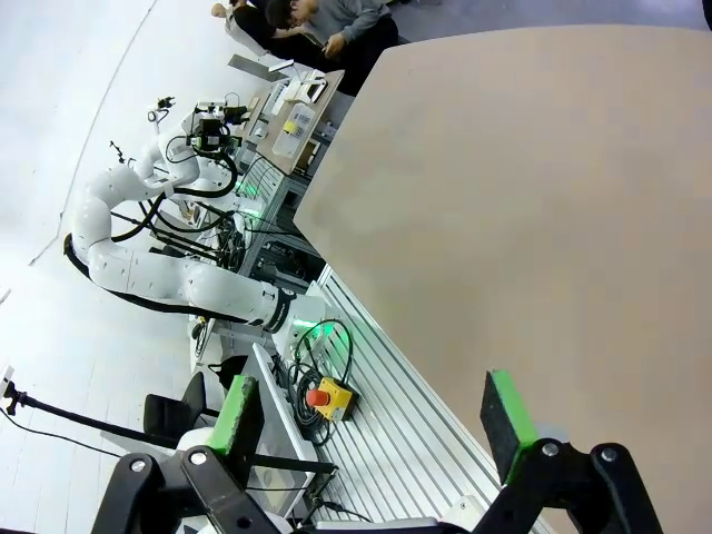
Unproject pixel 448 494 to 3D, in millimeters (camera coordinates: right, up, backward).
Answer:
(152, -367, -590)

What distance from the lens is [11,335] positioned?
243.3 centimetres

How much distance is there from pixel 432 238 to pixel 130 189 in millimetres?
772

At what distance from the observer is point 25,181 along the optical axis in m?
2.816

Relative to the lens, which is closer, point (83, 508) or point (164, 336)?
point (83, 508)

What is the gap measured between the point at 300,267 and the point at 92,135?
2.410 meters

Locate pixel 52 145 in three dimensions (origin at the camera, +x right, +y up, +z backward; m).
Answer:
(-2.800, 1.188, -2.796)

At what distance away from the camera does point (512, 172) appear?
52.8 centimetres

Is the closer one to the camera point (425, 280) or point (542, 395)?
point (542, 395)

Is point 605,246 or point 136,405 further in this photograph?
point 136,405

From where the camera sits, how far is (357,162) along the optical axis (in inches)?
37.55

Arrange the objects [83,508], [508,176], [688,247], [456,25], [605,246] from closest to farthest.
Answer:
[688,247], [605,246], [508,176], [83,508], [456,25]

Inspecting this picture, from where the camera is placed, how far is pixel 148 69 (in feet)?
9.319

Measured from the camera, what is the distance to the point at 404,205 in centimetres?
72.9

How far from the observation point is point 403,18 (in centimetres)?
335.9

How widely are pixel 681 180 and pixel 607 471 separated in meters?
0.392

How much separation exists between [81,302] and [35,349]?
83.2 centimetres

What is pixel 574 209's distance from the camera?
1.404ft

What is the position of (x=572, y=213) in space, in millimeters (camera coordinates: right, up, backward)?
(256, 73, -430)

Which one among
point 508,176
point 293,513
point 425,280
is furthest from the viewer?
point 293,513

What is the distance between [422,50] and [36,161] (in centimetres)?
373.1

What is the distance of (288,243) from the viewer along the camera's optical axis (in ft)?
7.368

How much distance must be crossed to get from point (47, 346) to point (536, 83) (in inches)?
145.96
